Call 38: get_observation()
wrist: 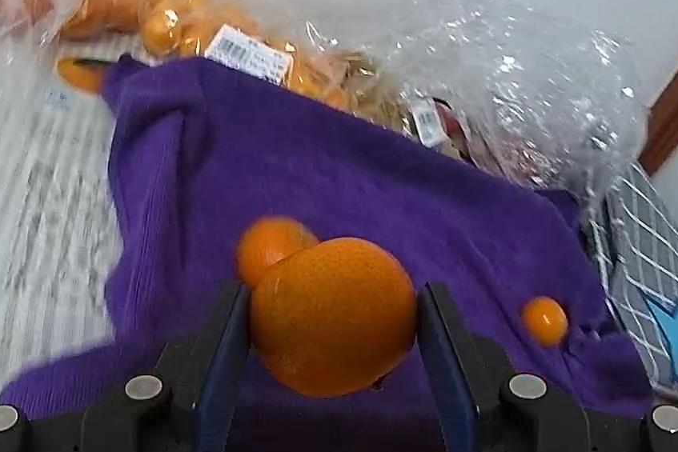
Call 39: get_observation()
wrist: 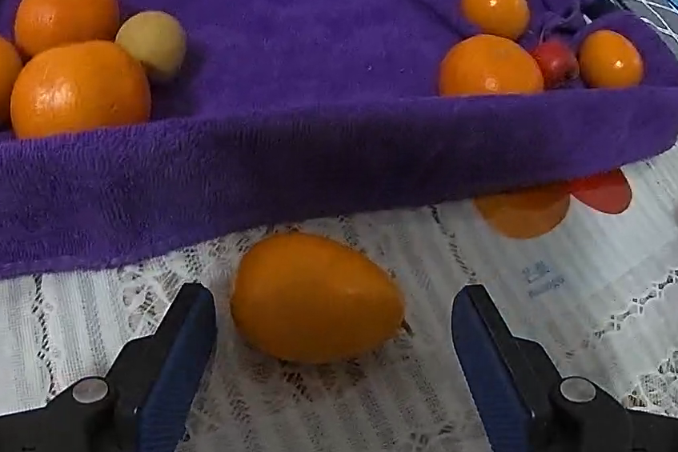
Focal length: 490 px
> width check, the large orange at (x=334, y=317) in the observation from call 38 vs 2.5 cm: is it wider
yes
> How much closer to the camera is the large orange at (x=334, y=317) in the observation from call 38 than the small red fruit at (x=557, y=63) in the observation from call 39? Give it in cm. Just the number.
8.4
